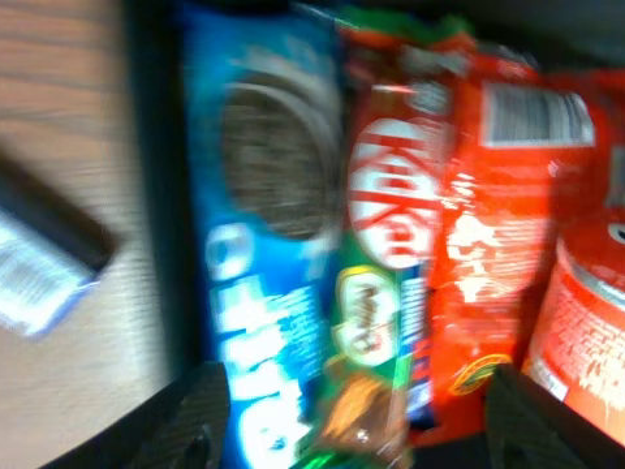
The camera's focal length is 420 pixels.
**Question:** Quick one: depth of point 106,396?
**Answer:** 214 millimetres

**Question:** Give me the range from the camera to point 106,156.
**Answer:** 177 millimetres

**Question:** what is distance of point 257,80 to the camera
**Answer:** 115 millimetres

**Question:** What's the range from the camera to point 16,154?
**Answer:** 176 millimetres

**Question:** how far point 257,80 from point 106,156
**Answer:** 92 millimetres

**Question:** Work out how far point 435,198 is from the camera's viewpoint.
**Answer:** 118 millimetres

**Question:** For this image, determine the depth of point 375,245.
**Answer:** 117 millimetres

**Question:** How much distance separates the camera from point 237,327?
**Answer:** 130 millimetres

